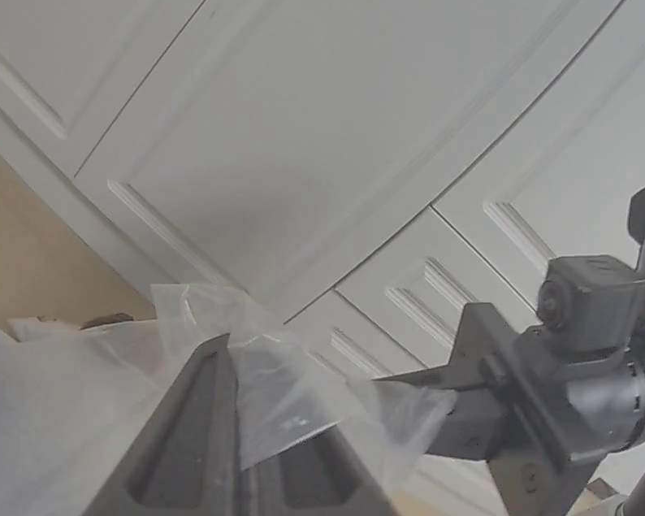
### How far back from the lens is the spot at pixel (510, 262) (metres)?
0.603 meters

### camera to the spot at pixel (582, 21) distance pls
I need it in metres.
0.440 meters

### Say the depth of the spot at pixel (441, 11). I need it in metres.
0.444 meters

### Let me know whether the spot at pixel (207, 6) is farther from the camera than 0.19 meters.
yes

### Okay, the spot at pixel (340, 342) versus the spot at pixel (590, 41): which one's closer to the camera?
the spot at pixel (590, 41)

